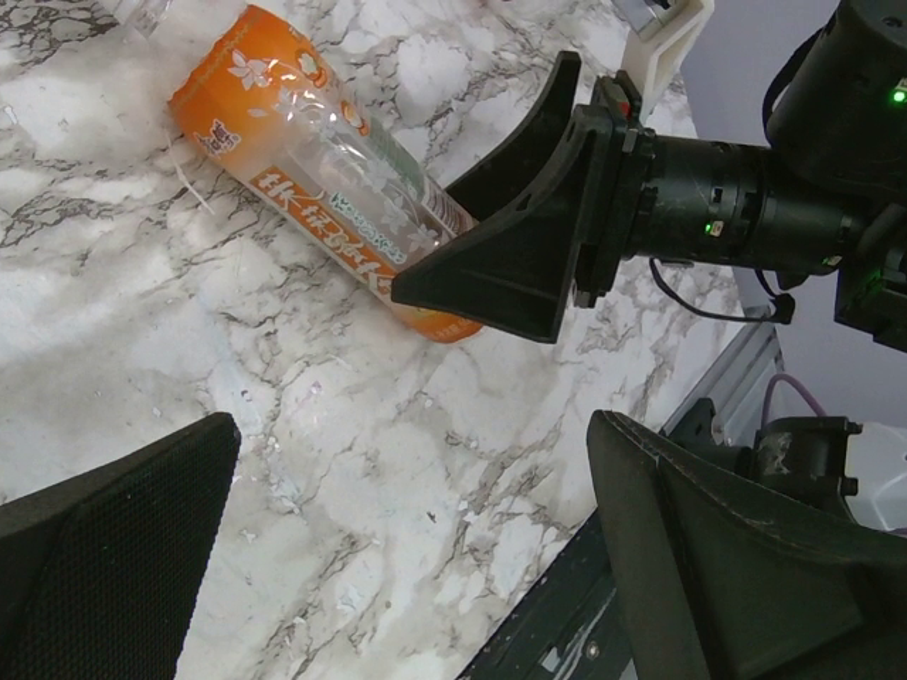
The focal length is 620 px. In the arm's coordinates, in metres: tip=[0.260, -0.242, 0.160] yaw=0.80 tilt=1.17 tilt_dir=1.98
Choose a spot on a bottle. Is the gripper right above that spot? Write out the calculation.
Bottle: at (265, 112)
Spot straight below the gripper: (175, 429)
Error right in the picture ≈ 0.009 m
Error up in the picture ≈ 0.126 m
Picture right, in the arm's axes = (cos(yaw), sin(yaw)) = (cos(0.80), sin(0.80)) = (0.697, 0.717)
Picture up, in the arm's axes = (-sin(yaw), cos(yaw)) = (-0.717, 0.697)
Move = error right * picture right + error up * picture up = 0.009 * (0.697, 0.717) + 0.126 * (-0.717, 0.697) = (-0.084, 0.094) m
Goal = tip + move = (0.260, -0.242) + (-0.084, 0.094) = (0.176, -0.148) m
Distance to move = sqrt((-0.084)^2 + 0.094^2) = 0.126 m
Lined up (within 0.02 m)? 0.126 >= 0.02, so no
